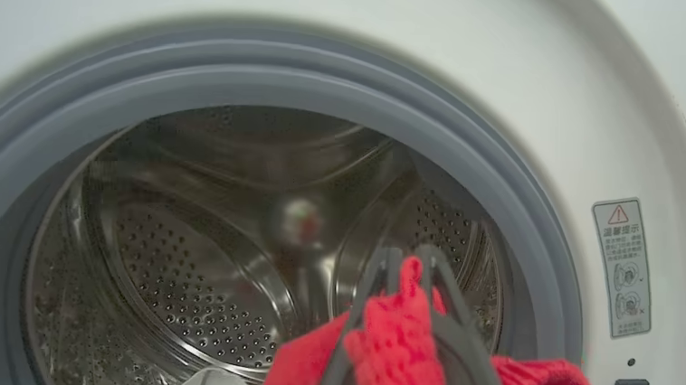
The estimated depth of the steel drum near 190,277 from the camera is 54.6 centimeters.
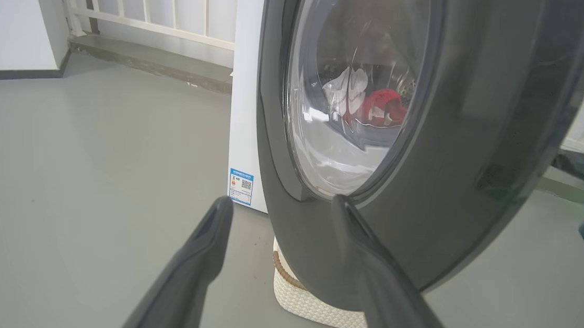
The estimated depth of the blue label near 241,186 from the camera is 68.1 centimeters.
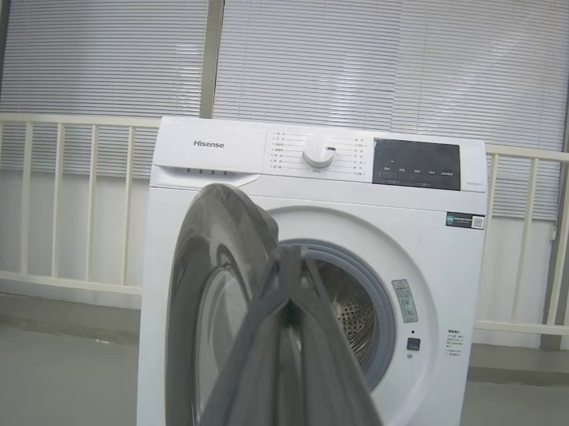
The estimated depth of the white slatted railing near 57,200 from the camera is 113.1 centimeters.
